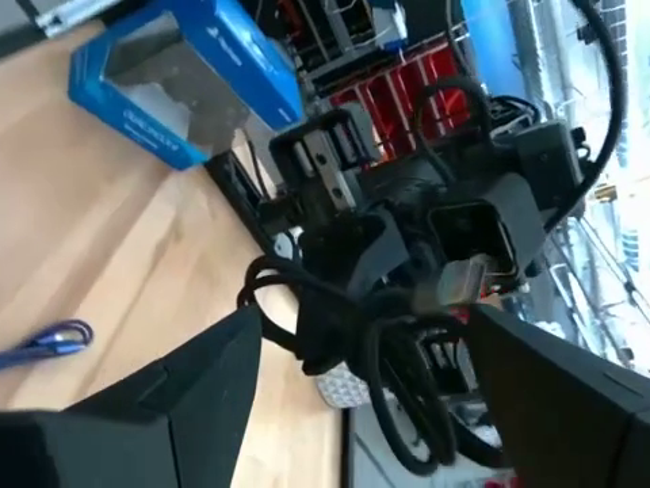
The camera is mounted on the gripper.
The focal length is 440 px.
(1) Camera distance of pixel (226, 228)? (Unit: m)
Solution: 0.632
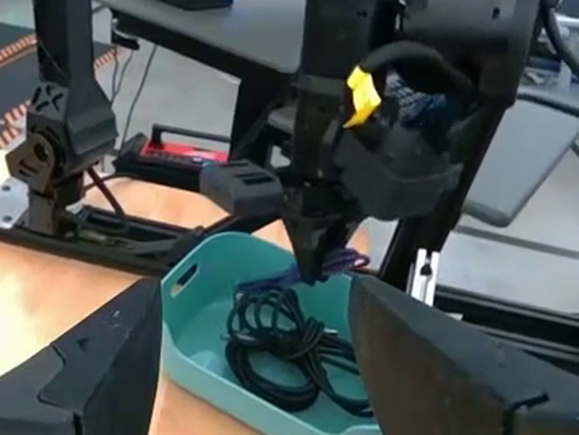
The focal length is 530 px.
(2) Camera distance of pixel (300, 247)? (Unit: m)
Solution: 0.385
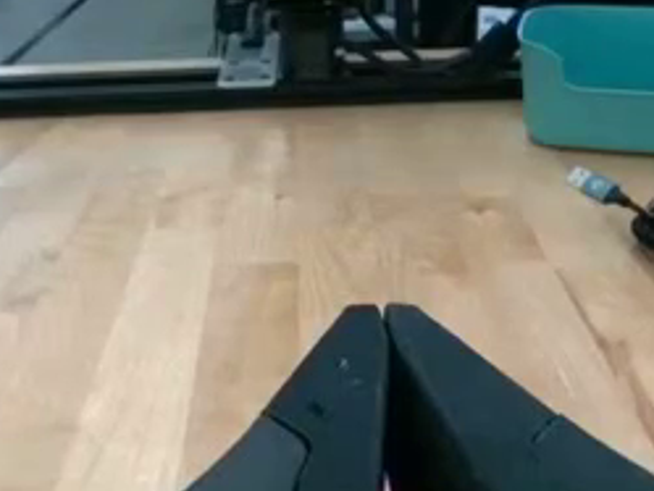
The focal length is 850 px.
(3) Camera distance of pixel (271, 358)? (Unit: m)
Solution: 0.401
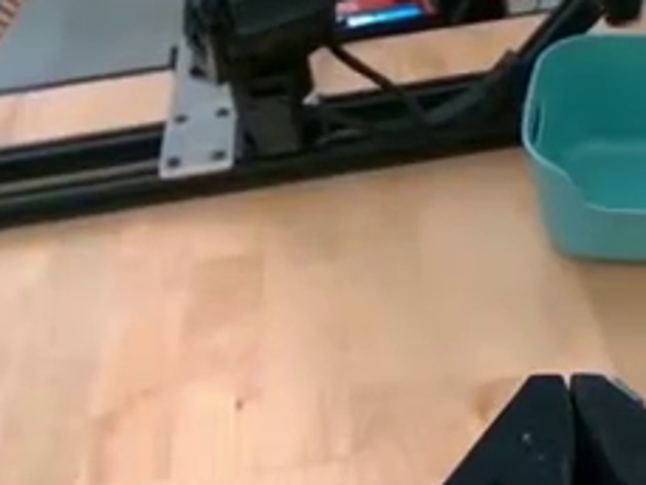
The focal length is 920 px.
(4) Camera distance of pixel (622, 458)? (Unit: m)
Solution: 0.079
